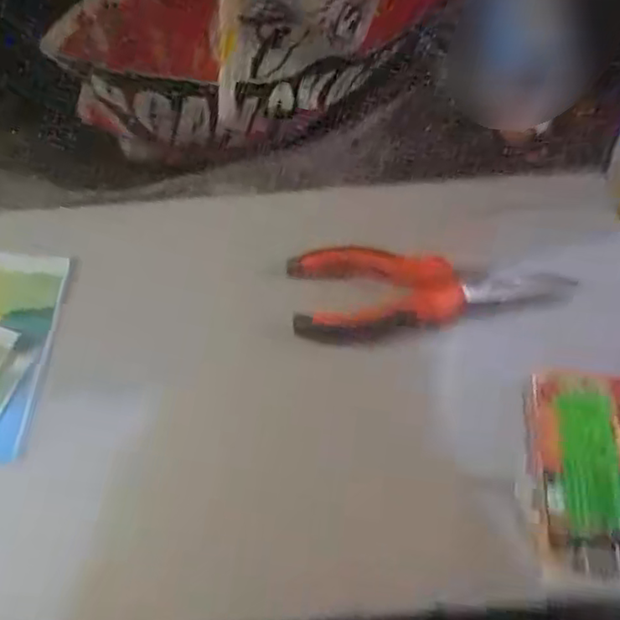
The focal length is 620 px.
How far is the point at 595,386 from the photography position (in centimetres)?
30.6

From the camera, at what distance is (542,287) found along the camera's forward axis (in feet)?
1.064

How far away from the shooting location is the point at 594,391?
0.304m

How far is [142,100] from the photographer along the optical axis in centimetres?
33.8

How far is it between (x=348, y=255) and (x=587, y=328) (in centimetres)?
13.2

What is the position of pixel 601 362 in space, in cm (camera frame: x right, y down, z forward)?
(14.5, 2.6, 30.9)

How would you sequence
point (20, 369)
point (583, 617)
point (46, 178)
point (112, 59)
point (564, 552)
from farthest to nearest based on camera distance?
point (46, 178) > point (20, 369) > point (112, 59) > point (564, 552) > point (583, 617)

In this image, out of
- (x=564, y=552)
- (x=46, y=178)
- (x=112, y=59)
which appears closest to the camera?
(x=564, y=552)

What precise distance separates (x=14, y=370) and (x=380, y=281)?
20.5cm

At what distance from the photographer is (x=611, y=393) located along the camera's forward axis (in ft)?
0.998

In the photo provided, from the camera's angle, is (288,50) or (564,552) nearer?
(564,552)

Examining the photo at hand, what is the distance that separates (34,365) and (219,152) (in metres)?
0.175

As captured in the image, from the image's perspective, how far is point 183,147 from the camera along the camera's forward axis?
40.2cm

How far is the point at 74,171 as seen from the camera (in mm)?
428

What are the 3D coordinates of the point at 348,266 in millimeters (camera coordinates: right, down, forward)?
(22, -25, 353)

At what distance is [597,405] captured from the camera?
0.985 feet

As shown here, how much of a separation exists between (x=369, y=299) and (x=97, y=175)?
0.716 feet

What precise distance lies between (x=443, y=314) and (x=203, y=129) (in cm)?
18.0

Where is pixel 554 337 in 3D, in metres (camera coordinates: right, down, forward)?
(0.128, 0.014, 0.327)

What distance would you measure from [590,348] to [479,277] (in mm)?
68

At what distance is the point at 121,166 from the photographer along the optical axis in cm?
43.4

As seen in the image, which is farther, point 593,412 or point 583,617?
point 593,412
